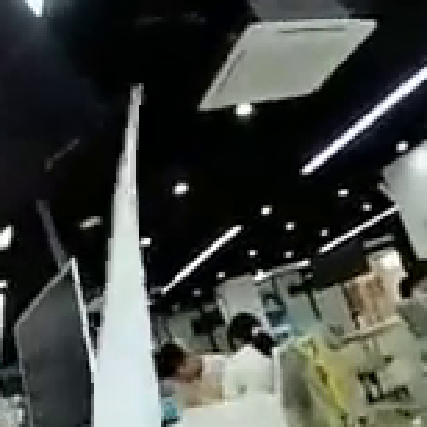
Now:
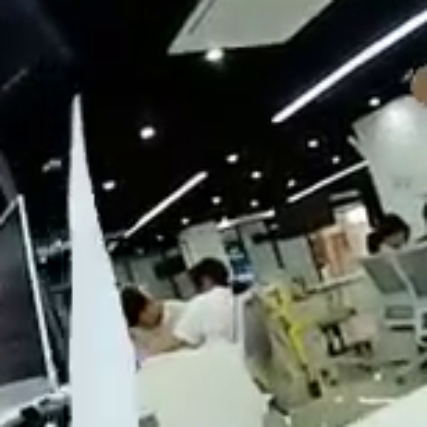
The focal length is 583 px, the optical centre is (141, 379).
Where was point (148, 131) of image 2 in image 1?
[181, 187]
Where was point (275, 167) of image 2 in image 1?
[308, 218]
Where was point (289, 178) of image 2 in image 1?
[322, 228]
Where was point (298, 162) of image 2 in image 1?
[330, 211]
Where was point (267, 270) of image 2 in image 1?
[304, 320]
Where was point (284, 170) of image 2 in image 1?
[316, 220]
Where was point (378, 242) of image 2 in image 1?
[411, 287]
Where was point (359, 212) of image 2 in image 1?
[392, 257]
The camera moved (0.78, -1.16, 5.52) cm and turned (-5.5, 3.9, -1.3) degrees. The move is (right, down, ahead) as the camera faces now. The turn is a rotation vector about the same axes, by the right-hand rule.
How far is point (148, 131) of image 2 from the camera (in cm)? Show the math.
Match in image 1: (181, 187)
Lens distortion: too large to triangulate
Depth by eye ≈ 462.3 cm
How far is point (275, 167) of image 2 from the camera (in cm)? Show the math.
Match in image 1: (308, 218)
Lens distortion: too large to triangulate
Depth by eye ≈ 477.7 cm
